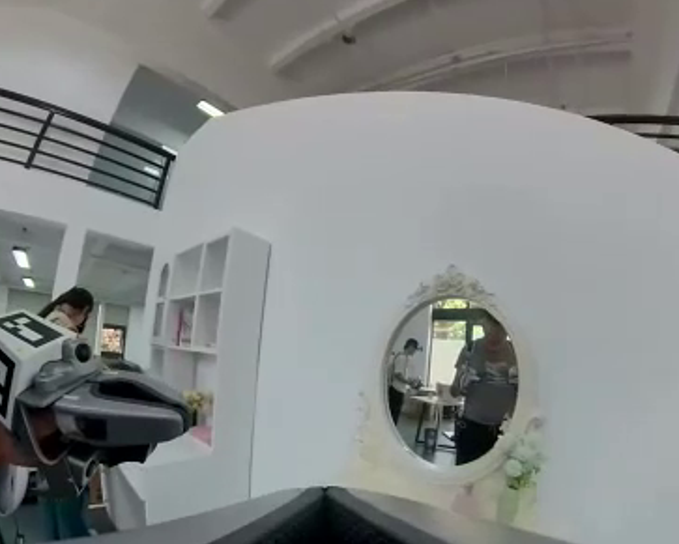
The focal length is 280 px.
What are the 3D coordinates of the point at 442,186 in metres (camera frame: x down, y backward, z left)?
(-0.348, -1.105, -0.400)

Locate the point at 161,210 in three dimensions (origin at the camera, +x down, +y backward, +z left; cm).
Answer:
(-83.8, -318.2, 214.1)

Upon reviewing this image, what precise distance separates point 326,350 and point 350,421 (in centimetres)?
33.4

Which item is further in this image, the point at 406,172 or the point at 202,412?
the point at 202,412

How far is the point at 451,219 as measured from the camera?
104.0 centimetres

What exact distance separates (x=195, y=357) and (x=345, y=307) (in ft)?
4.329

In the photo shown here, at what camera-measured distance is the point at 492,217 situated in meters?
0.955

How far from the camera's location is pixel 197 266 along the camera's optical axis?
1735 millimetres

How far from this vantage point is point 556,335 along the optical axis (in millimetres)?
732

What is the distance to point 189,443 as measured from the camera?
48.09 inches

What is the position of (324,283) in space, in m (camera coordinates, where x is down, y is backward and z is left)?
(0.051, -1.340, 0.070)

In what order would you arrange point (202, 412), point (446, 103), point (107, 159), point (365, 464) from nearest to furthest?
1. point (365, 464)
2. point (446, 103)
3. point (202, 412)
4. point (107, 159)

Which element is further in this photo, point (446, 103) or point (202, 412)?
point (202, 412)

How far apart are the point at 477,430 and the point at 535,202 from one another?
793mm

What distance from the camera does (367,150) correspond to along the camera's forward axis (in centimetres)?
140.1

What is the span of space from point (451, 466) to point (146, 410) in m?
0.958

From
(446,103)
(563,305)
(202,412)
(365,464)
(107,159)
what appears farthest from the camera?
(107,159)

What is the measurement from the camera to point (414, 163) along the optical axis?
121.8 centimetres

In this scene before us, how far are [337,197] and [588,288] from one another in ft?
3.663

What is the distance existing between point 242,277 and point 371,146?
934 mm

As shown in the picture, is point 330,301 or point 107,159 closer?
point 330,301

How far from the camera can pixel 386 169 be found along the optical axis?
129.8 centimetres

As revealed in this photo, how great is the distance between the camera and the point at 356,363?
111.6 cm
